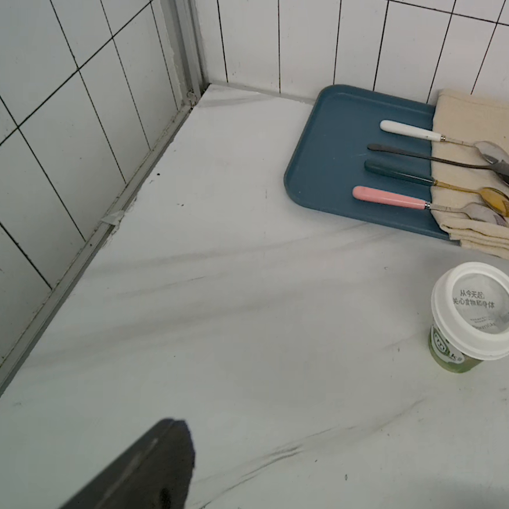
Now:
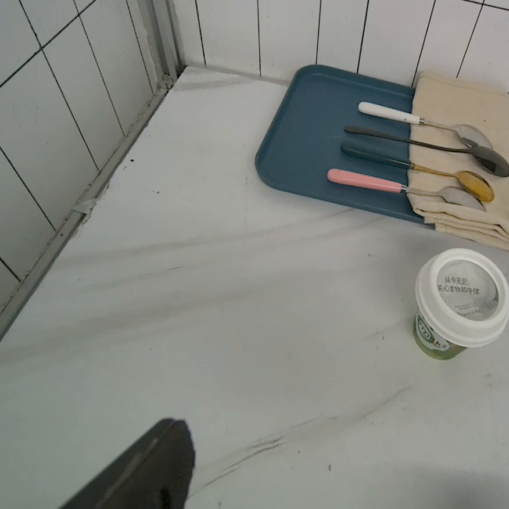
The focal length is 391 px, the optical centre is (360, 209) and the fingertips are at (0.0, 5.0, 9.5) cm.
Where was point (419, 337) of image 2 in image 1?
[435, 350]
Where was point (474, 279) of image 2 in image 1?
[489, 292]
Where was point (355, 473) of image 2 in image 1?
[370, 483]
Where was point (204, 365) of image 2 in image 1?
[224, 373]
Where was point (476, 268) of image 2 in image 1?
[491, 282]
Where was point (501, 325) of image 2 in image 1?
out of view
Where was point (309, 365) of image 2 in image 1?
[326, 375]
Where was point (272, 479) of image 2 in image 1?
[289, 487]
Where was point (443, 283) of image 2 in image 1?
[458, 296]
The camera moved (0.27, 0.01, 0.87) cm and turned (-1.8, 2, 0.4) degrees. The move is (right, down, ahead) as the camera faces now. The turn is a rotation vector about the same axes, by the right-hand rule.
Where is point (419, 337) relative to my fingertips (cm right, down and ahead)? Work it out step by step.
Same point in image 1: (435, 350)
Lens distortion: small
Without the rotation = (435, 350) rotated by (1.8, -2, -0.4) degrees = (421, 335)
Disparity in x = 421 - 419 = 2 px, too small to triangulate
Depth ≈ 32.6 cm
Right of the camera ≈ 4.9 cm
Down from the camera ≈ 10.0 cm
Offset = (right, down, depth) - fingertips = (4.9, 10.0, 32.6) - (0.0, 5.0, 9.5) = (4.9, 5.0, 23.1) cm
Would closing now pinch that exact spot? no
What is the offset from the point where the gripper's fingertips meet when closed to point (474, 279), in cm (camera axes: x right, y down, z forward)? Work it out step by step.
Same point in image 1: (489, 292)
Lens distortion: small
Without the rotation = (489, 292) rotated by (1.8, -2, -0.4) degrees = (474, 278)
Disparity in y = 278 - 279 = -1 px, too small to triangulate
Depth ≈ 31.1 cm
Right of the camera ≈ 9.0 cm
Down from the camera ≈ 5.2 cm
Offset = (right, down, depth) - fingertips = (9.0, 5.2, 31.1) - (0.0, 5.0, 9.5) = (9.0, 0.2, 21.6) cm
Would closing now pinch that exact spot? no
